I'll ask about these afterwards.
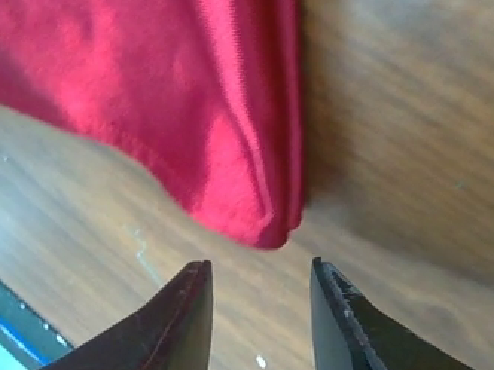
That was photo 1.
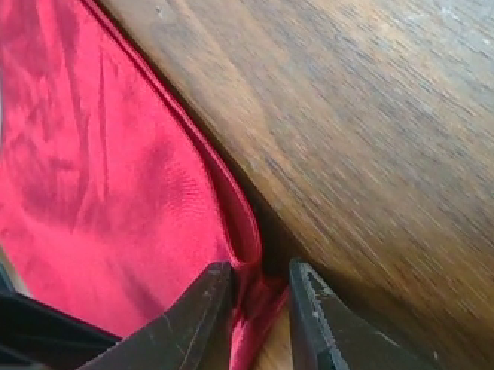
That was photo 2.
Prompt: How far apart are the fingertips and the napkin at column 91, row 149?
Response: Looks like 11.9 cm.

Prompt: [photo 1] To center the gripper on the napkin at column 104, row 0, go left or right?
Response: Looks like left.

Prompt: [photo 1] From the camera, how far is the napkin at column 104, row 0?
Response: Roughly 16.1 cm from the viewpoint.

